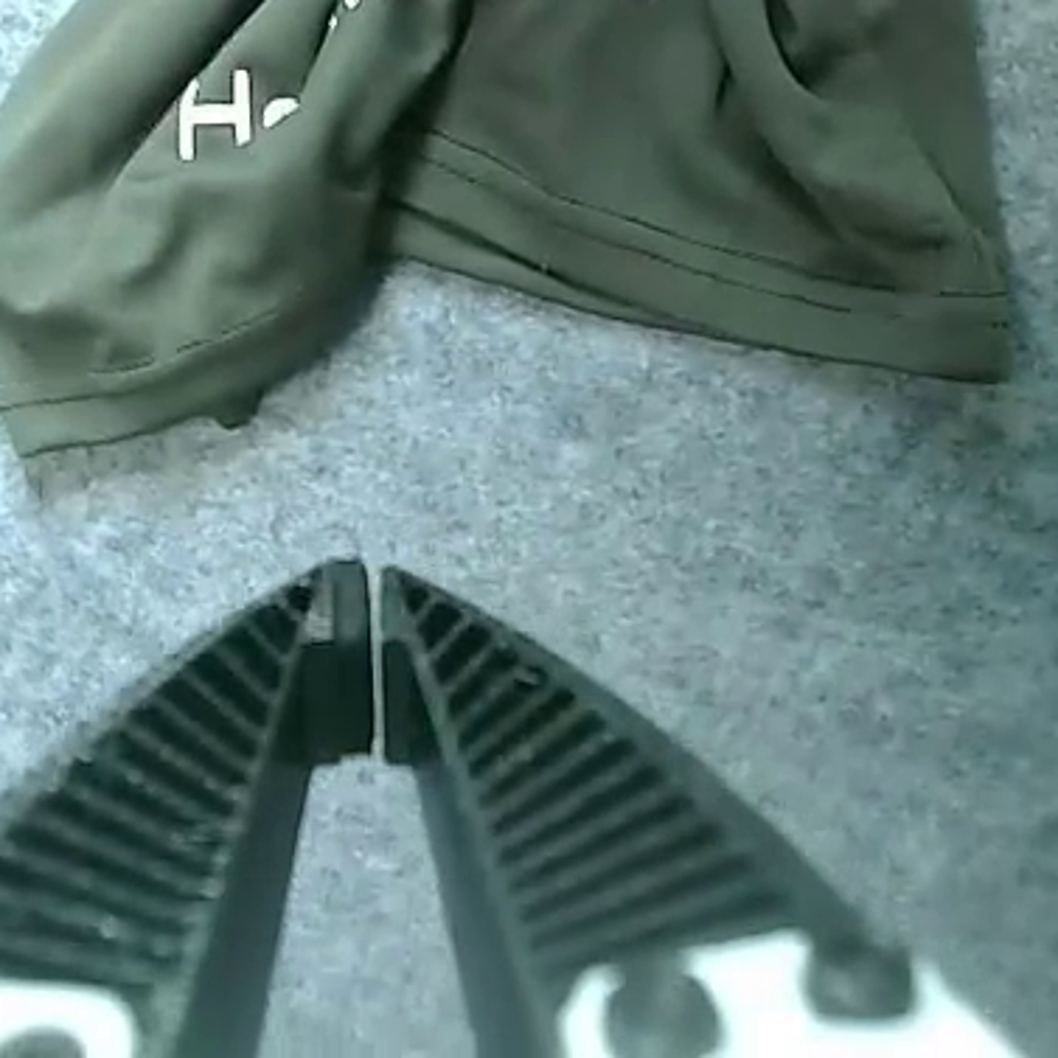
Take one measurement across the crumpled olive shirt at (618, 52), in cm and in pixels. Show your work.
Real size ≈ 21.9 cm
Endpoints: (4, 101), (975, 24)
Size in the image = √((975 − 4)² + (101 − 24)²) = 974 px
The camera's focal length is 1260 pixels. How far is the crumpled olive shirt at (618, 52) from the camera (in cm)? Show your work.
Depth = focal length × real size ÷ size in the image = 1260 × 21.9 ÷ 974 = 28.3 cm
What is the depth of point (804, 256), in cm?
27.7
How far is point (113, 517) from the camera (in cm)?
30.4
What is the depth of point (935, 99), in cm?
27.1
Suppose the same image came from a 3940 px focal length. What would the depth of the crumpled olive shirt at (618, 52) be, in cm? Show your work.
Depth = focal length × real size ÷ size in the image = 3940 × 21.9 ÷ 974 = 88.6 cm
